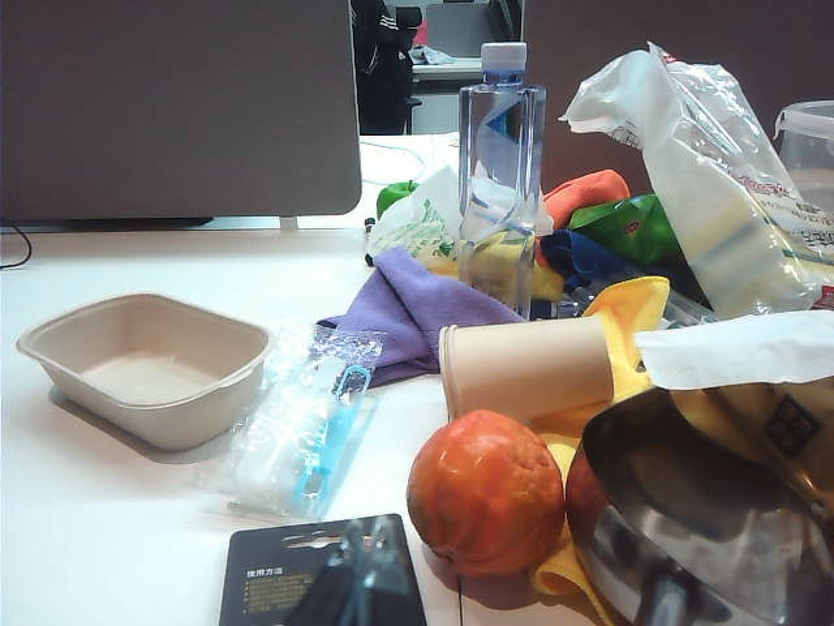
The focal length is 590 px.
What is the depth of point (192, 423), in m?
0.359
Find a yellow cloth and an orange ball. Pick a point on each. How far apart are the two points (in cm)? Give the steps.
Yellow cloth: pixel (630, 307), depth ~ 42.5 cm
Orange ball: pixel (485, 496), depth ~ 25.4 cm
Difference across the image ~ 14.6 cm
Depth difference = 42.5 - 25.4 = 17.1 cm
Distance = sqrt(difference across the image**2 + depth difference**2) = sqrt(14.6**2 + 17.1**2) = 22.5 cm
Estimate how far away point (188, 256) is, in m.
0.686
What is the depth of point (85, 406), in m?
0.401
